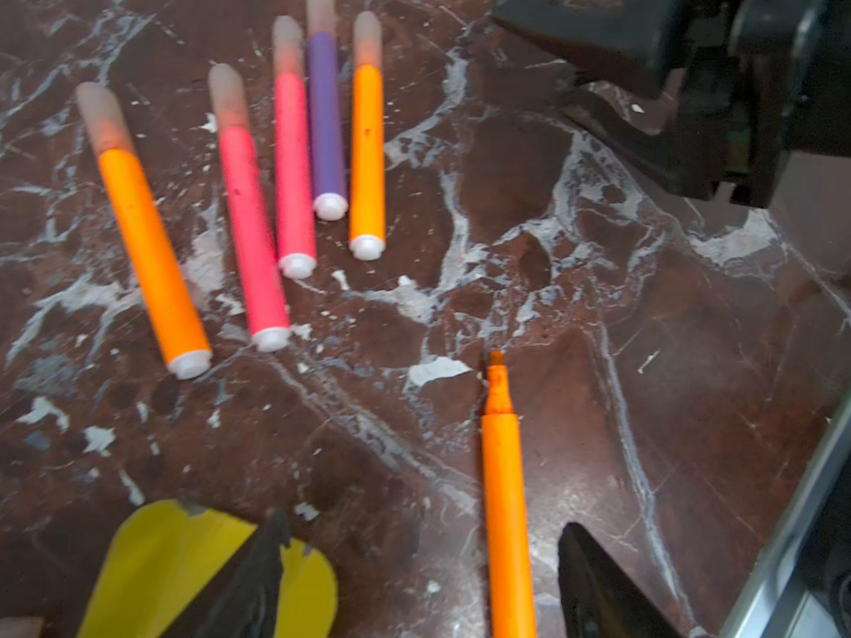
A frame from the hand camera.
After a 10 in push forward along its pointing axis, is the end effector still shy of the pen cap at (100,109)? no
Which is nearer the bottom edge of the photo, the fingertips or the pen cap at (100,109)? the fingertips
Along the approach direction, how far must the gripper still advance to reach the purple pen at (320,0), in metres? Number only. 0.22
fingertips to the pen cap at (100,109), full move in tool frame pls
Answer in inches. 5 to the left / 3 up / 6 forward
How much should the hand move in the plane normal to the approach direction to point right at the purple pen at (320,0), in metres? 0.05 to the left / 0.13 up
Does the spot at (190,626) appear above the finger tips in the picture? no
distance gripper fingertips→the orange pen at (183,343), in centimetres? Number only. 12
